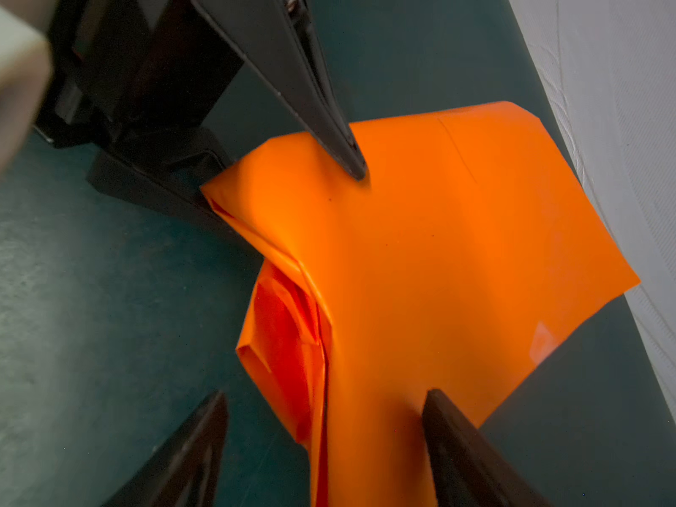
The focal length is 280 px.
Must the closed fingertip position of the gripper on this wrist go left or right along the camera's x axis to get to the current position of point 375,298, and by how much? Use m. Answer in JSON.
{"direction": "right", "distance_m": 0.022}

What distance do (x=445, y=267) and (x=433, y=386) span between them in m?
0.052

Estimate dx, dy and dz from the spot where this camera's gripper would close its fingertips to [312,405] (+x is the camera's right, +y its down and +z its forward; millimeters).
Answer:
(-3, 4, 11)

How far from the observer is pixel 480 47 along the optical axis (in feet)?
1.251

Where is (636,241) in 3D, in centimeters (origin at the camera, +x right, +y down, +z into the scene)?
(33.5, -1.3, 35.0)

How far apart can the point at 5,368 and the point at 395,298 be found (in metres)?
0.181

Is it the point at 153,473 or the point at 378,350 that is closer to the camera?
the point at 153,473

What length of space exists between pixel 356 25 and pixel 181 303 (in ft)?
0.951

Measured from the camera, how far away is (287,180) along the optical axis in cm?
11.2

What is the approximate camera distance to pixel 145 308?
0.492ft

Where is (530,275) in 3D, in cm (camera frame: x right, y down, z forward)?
(10.7, 1.1, 16.9)

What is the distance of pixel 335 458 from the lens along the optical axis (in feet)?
0.315

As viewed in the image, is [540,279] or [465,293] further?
[540,279]

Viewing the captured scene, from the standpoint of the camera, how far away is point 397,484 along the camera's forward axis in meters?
0.101

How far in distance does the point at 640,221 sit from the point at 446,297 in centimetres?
35.8

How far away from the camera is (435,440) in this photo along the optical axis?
0.080 metres

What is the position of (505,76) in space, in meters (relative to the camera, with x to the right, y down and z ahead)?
(0.218, -0.217, 0.389)

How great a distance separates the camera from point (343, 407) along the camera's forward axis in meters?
0.097

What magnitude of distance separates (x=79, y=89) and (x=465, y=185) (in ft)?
0.586

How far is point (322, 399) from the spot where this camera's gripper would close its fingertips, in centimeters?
0.4

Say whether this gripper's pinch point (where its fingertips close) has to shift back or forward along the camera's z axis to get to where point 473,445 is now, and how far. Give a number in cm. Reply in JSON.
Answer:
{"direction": "back", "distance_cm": 2.3}

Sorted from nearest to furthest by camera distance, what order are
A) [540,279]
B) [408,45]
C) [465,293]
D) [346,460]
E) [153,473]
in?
[153,473] → [346,460] → [465,293] → [540,279] → [408,45]

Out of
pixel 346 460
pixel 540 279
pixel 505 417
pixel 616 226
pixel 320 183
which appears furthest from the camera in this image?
pixel 616 226

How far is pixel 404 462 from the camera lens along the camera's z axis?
104 millimetres

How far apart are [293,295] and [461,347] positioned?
0.265 feet

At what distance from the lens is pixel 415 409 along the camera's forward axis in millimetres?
111

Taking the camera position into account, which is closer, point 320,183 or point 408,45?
point 320,183
